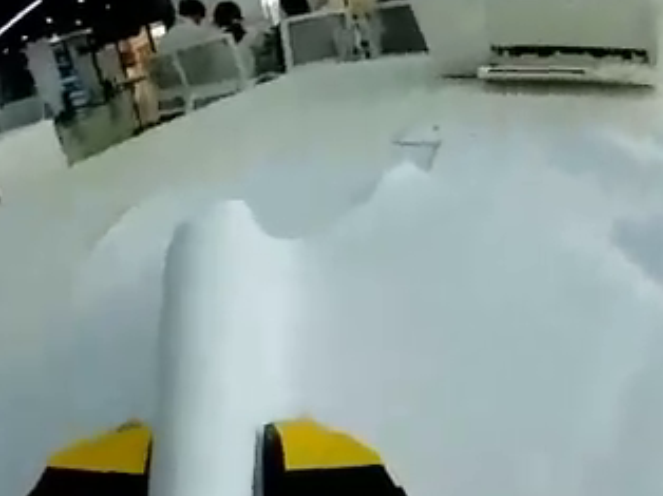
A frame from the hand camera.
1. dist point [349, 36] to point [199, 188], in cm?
Approximately 243.8cm.
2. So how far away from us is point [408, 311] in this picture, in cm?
Approximately 17.3cm.
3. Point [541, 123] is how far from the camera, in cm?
Approximately 35.9cm.
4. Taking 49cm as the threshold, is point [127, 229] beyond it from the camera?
No.
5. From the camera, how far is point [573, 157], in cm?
Approximately 28.1cm.
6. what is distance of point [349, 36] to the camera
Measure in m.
Approximately 2.455m.
